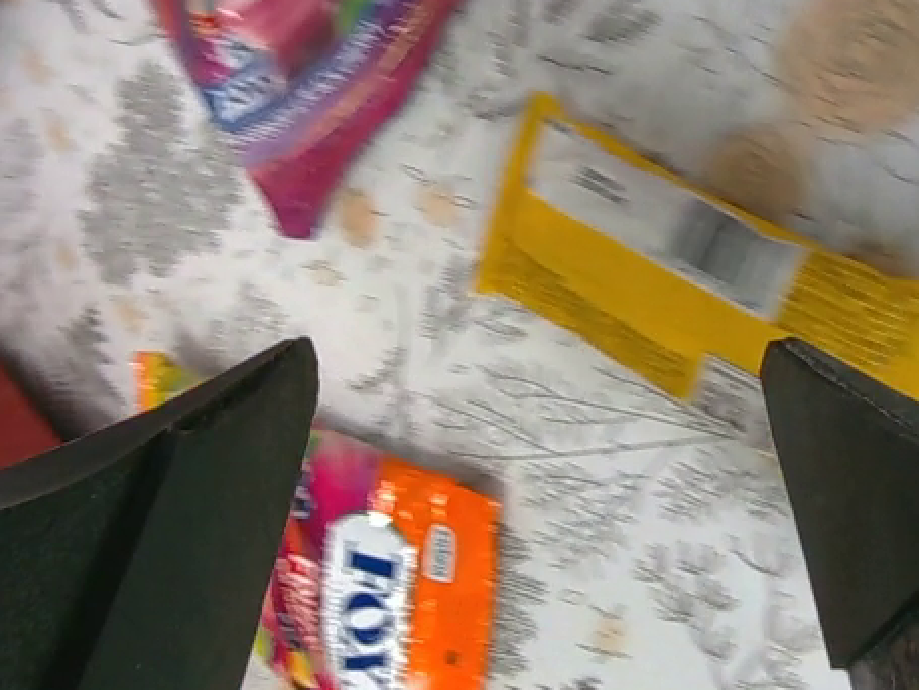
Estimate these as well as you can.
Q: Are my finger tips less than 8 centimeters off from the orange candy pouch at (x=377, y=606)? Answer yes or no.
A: No
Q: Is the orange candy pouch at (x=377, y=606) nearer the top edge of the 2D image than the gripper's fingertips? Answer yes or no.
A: No
